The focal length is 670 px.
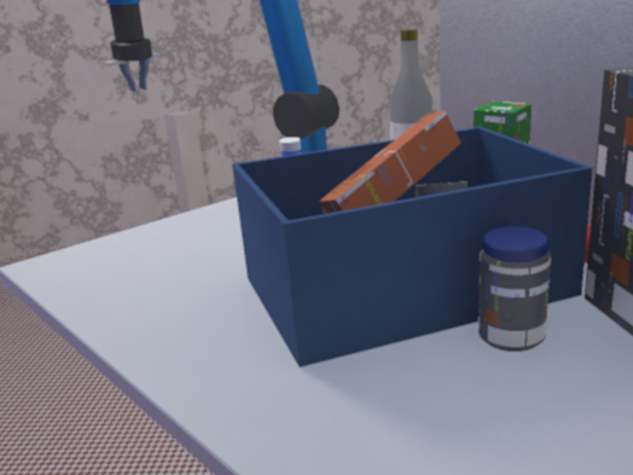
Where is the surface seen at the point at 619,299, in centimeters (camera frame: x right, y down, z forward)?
(35.3, 7.2, 76.1)

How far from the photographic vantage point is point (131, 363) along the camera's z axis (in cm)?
79.1

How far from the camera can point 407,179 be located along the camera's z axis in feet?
2.67

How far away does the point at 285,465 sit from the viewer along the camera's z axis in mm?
600

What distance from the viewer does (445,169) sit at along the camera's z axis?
39.86 inches

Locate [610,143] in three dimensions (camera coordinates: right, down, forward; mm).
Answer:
(330, -106, 739)

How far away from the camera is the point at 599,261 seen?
0.79 meters

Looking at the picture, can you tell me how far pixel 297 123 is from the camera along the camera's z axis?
4.167 feet

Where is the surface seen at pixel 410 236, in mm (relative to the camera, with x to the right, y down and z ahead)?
(103, -1, 735)

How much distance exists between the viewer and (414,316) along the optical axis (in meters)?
0.77

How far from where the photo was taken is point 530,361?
28.20 inches

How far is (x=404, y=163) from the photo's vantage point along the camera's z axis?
811mm
